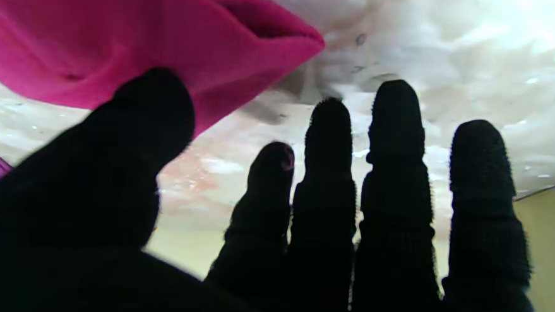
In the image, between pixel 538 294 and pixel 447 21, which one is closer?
pixel 447 21

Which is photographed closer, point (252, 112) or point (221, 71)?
point (221, 71)

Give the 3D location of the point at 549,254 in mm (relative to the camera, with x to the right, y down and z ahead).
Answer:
(172, 62, 206)

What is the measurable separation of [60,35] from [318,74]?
8.8cm

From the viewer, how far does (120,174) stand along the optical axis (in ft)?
0.214

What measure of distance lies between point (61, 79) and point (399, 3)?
12.3 cm

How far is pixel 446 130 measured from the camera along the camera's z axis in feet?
0.528

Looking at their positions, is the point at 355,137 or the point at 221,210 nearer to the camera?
the point at 355,137

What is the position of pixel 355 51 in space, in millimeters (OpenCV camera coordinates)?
(28, -37, 118)

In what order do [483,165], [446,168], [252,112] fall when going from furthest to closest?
[446,168], [252,112], [483,165]

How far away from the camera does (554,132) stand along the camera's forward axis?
150 mm

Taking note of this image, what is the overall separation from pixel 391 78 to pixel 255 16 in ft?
0.188

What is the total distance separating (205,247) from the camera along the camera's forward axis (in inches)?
25.49

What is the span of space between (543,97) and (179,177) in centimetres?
25.0

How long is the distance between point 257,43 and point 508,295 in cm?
10.1

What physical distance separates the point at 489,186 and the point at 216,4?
95mm

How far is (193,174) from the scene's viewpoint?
10.85 inches

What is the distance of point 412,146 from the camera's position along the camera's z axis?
0.101 metres

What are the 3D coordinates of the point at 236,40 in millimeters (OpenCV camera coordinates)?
(-12, -36, 107)

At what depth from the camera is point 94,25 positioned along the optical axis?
10.9cm

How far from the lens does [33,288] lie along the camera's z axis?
0.049 m

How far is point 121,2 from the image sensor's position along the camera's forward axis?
0.101 meters

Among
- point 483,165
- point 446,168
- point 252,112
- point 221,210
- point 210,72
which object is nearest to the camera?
point 483,165
